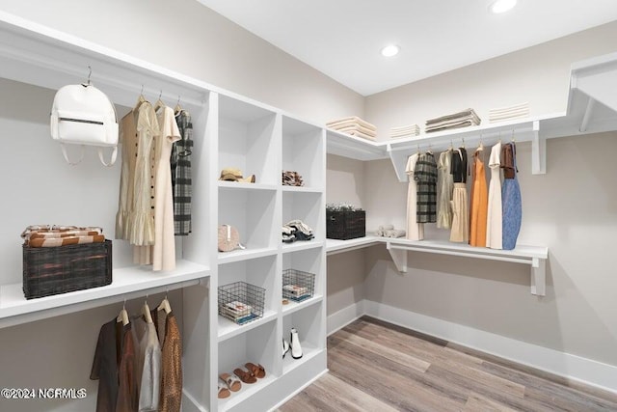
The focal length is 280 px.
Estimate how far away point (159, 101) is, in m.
1.376
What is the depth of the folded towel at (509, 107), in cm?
211.3
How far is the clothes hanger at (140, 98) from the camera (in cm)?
132.3
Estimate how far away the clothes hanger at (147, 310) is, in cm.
139.5
